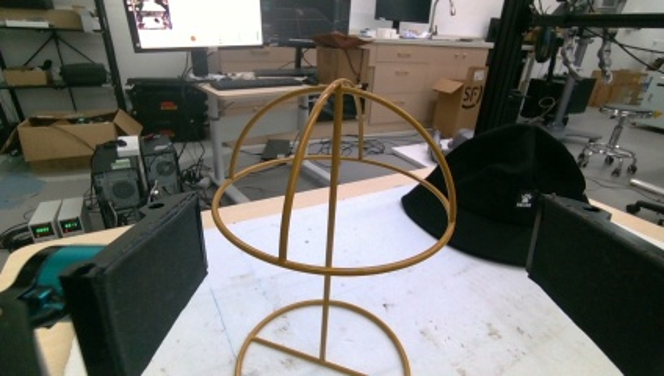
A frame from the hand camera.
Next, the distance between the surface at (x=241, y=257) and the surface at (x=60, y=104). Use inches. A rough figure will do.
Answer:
I'd say 123 in.
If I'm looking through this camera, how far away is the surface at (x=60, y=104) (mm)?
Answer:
It's 2697 mm away.
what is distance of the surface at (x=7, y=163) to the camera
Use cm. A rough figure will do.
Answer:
About 230 cm.
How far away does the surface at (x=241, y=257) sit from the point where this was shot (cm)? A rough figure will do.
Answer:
Roughly 46 cm.
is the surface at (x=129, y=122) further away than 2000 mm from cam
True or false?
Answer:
True.
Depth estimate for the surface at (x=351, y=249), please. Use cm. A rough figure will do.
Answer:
About 49 cm.
